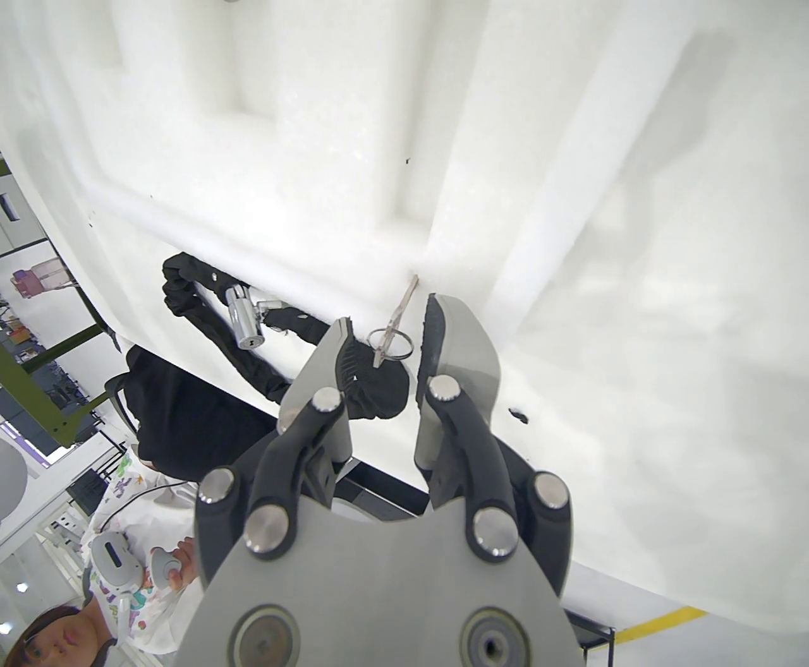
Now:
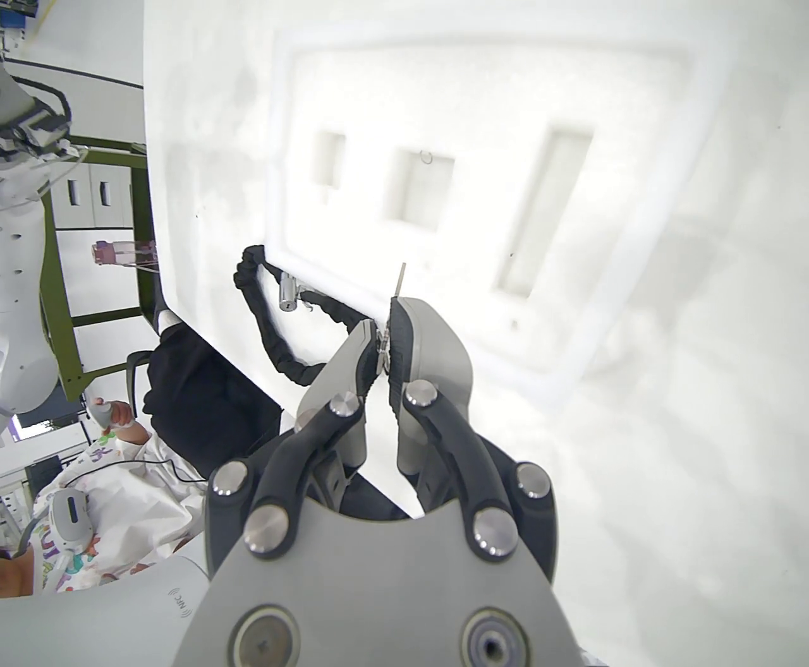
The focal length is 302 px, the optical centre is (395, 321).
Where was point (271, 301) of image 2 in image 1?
[229, 323]
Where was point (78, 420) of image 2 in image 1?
[97, 431]
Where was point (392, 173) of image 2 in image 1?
[364, 91]
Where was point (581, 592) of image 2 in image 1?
[682, 571]
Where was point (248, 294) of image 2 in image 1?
[195, 318]
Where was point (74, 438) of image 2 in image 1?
[102, 446]
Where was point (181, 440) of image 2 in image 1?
[192, 472]
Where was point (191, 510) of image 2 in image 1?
hidden
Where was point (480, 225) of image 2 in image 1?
[589, 181]
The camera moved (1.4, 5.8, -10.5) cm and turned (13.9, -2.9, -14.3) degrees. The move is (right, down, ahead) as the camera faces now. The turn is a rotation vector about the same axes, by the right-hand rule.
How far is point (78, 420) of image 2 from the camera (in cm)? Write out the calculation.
In image 1: (97, 431)
Lens distortion: too large to triangulate
Estimated depth ~ 516.0 cm
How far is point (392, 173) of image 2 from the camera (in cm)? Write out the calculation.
In image 1: (364, 91)
Lens distortion: too large to triangulate
Estimated depth ~ 22.0 cm
